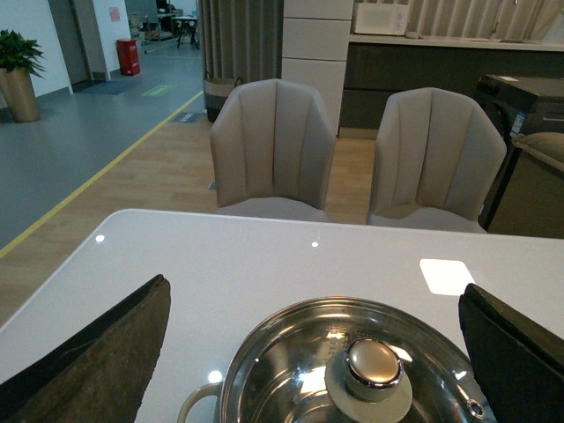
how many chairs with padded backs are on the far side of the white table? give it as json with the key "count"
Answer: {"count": 2}
distance camera the knob at (372, 365)
Answer: 26.0 cm.
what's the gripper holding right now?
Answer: nothing, it's empty
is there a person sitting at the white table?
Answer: no, nobody is sitting there.
please estimate depth for the spot at pixel (223, 183)
Answer: 142.0 cm.
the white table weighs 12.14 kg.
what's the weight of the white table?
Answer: 12.14 kg
Please tell me the depth of the spot at pixel (385, 127) as seen from the camera.
Answer: 131.4 cm.
